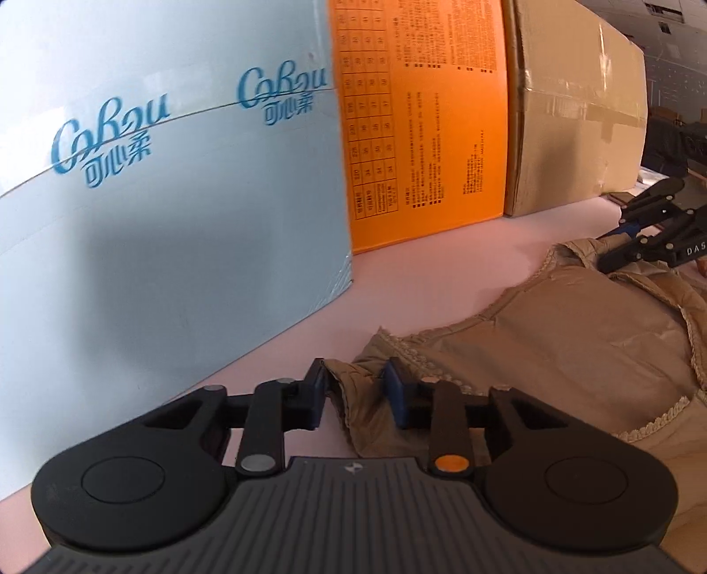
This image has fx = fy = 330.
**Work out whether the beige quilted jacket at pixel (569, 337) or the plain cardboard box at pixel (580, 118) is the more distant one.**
the plain cardboard box

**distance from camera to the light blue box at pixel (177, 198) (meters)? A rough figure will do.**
~0.13 meters

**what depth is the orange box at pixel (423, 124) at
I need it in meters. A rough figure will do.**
~0.25 meters

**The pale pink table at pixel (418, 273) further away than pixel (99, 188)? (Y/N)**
Y

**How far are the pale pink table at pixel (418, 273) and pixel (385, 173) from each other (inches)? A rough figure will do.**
~3 inches

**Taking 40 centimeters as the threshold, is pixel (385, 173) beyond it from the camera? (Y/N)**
N

